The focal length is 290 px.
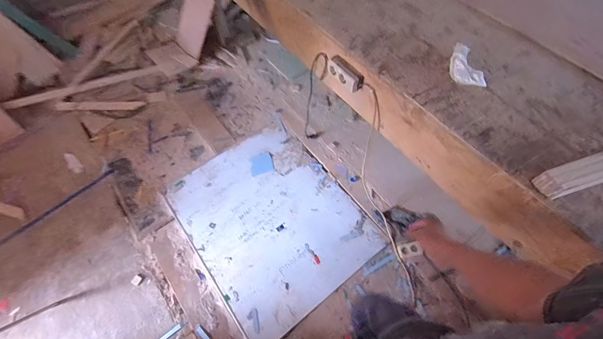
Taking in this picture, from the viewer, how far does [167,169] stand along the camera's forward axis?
63.99 inches

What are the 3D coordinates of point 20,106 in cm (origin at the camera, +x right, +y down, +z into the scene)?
(-174.6, -39.3, 178.0)

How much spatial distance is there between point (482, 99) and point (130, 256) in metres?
1.59

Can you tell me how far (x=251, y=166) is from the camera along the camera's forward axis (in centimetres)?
162.3

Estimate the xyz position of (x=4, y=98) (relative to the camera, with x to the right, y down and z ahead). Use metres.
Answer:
(-1.815, -0.436, 1.751)

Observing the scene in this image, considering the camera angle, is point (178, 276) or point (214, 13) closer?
point (178, 276)

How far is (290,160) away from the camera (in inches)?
64.48

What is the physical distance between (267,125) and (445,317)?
133.2 cm

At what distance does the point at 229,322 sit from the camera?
1.25 metres

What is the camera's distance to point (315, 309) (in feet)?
4.10

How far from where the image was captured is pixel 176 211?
1497 millimetres

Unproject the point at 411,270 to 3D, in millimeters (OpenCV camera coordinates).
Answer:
(505, 466, 1318)

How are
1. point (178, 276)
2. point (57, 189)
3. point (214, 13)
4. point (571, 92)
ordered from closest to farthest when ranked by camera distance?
1. point (571, 92)
2. point (178, 276)
3. point (57, 189)
4. point (214, 13)

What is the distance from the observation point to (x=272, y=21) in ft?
4.05

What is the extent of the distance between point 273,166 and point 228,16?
1.15 m

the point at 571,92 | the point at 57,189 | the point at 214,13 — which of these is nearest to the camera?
the point at 571,92

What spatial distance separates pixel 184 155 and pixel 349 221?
1007 mm

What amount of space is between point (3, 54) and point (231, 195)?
166.1cm

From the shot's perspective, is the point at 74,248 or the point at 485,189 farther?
the point at 74,248

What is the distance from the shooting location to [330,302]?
1.26 meters

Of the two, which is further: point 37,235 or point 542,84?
point 37,235

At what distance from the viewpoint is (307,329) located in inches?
48.06

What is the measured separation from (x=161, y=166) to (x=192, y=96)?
0.51 metres
